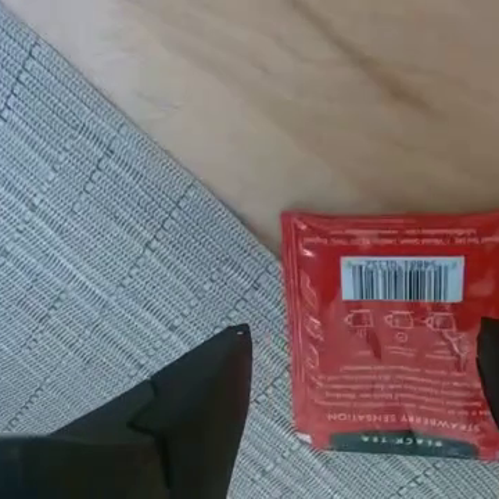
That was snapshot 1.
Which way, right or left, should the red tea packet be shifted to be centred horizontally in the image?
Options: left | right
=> left
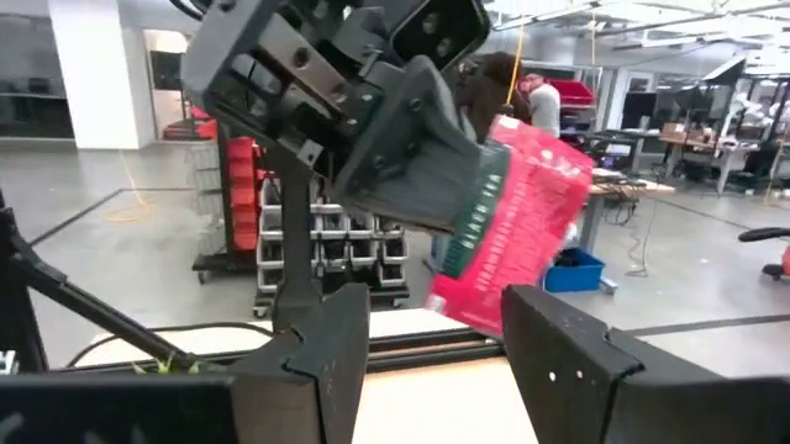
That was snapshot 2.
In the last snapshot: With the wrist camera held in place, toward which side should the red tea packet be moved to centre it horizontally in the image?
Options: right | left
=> left
